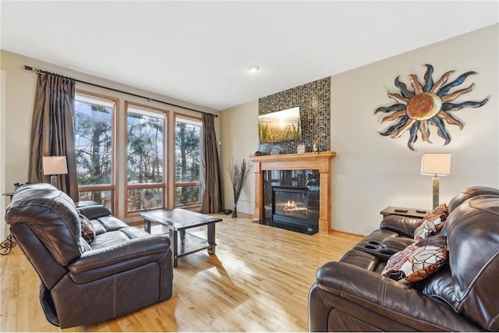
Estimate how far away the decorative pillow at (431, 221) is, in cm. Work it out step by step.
Opposite edges: (445, 204), (415, 240)
Physical size ≈ 39.7 cm
Size in the image = √((445 - 415)² + (240 - 204)²) = 47 px
Focal length ≈ 210 px
Distance from the camera = focal length × physical size / size in the image = 210 × 39.7 / 47 = 177.4 cm
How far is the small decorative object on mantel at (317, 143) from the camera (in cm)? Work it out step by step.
Opposite edges: (317, 135), (315, 152)
Physical size ≈ 30.6 cm
Size in the image = √((317 - 315)² + (152 - 135)²) = 17 px
Distance from the camera = focal length × physical size / size in the image = 210 × 30.6 / 17 = 378.0 cm
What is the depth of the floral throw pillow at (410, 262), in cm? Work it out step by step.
Opposite edges: (382, 275), (446, 236)
Physical size ≈ 37.9 cm
Size in the image = √((446 - 382)² + (275 - 236)²) = 75 px
Distance from the camera = focal length × physical size / size in the image = 210 × 37.9 / 75 = 106.1 cm
